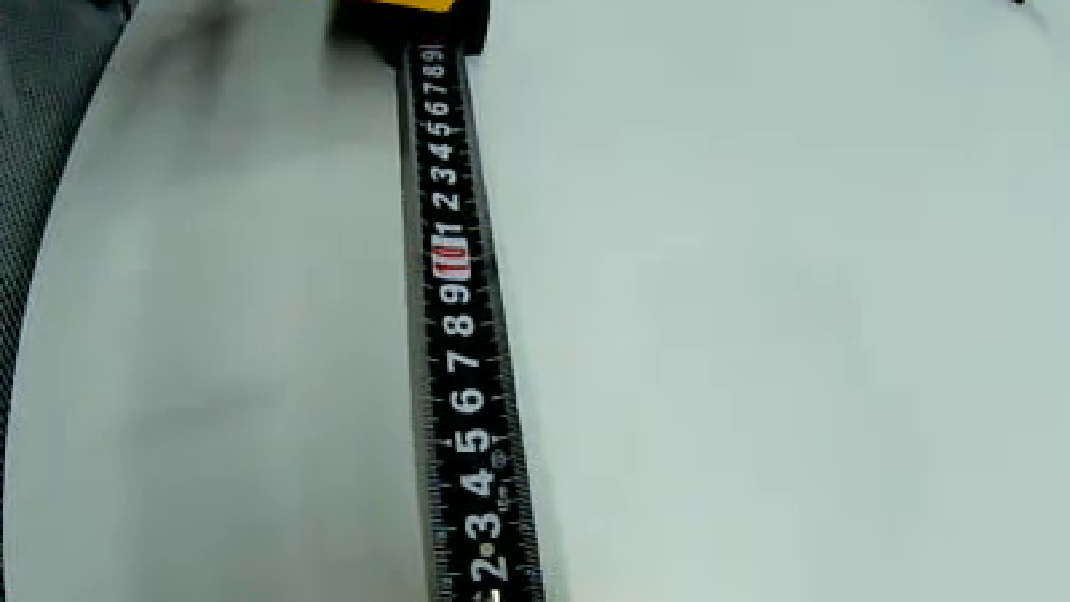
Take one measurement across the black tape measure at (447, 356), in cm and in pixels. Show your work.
Real size ≈ 2.2 cm
Edge pixels: (414, 361), (507, 349)
Size in the image = √((507 − 414)² + (361 − 349)²) = 94 px
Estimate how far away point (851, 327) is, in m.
0.15
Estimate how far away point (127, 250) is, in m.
0.17
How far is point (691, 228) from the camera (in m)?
0.16
